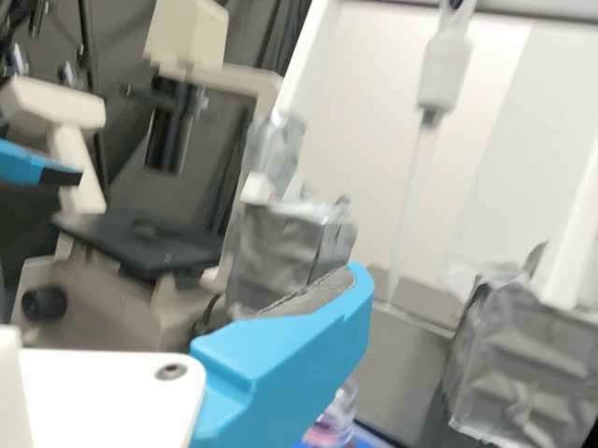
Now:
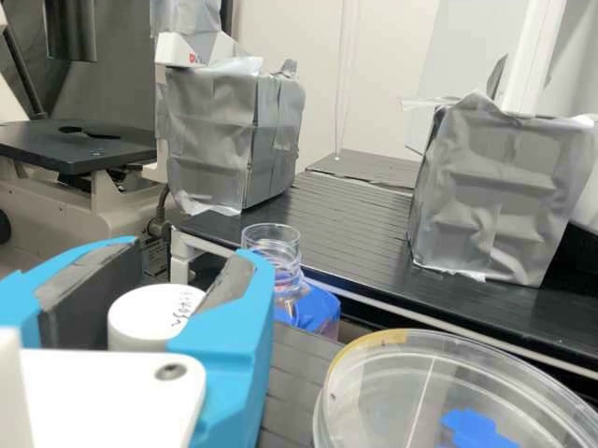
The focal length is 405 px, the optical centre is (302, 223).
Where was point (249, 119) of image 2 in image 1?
[310, 256]
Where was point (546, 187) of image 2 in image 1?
[580, 374]
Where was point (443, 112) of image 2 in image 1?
[489, 288]
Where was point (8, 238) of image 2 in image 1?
[63, 313]
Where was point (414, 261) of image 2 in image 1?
[450, 424]
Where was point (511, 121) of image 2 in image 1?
[551, 310]
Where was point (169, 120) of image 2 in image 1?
[239, 243]
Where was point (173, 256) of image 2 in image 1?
hidden
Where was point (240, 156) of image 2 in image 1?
[297, 284]
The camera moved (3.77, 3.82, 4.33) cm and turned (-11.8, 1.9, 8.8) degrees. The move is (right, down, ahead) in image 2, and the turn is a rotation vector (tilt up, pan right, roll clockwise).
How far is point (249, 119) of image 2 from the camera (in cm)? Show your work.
In image 1: (310, 256)
Lens distortion: small
With the camera's turn undone = (310, 256) rotated by (11.8, -1.9, -8.8) degrees = (295, 172)
Parallax in y = 172 - 119 = 53 px
Pixels from centre = 172 - 223 = -51 px
Depth = (focal length * move down - pixels from centre * move ahead) / parallax = (405 * 3.82 - (-51) * 4.33) / 53 = (1547.1 - (-220.83)) / 53 = 1767.93 / 53 = 33.4 cm
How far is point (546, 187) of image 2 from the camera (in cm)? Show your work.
In image 1: (580, 374)
Lens distortion: small
With the camera's turn undone = (580, 374) rotated by (11.8, -1.9, -8.8) degrees = (562, 243)
Parallax in y = 243 - 187 = 56 px
Pixels from centre = 243 - 223 = 20 px
Depth = (focal length * move down - pixels from centre * move ahead) / parallax = (405 * 3.82 - 20 * 4.33) / 56 = (1547.1 - 86.6) / 56 = 1460.5 / 56 = 26.1 cm
